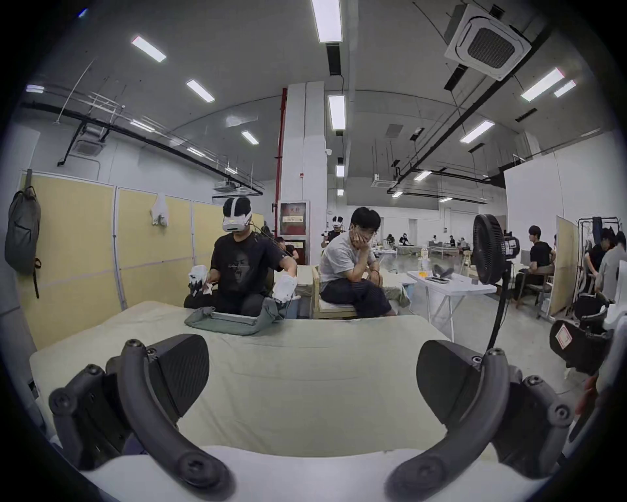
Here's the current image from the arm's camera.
how much farther is the surface at x=287, y=100 compared to the surface at x=211, y=240
1.69m farther.

What's the camera's distance to the surface at x=179, y=128?
I'd estimate 4.89m.

For this photo, is the surface at x=324, y=405 or the surface at x=281, y=94 closer to the camera?
I'd say the surface at x=324, y=405.

Distance of the surface at x=159, y=203 from the lens?
Maybe 1.32m.

Please report the distance between the lens and the surface at x=291, y=136.
Depth: 3.99m.

So how far is the surface at x=291, y=136 from the surface at x=179, y=128?
Looks like 5.09m.

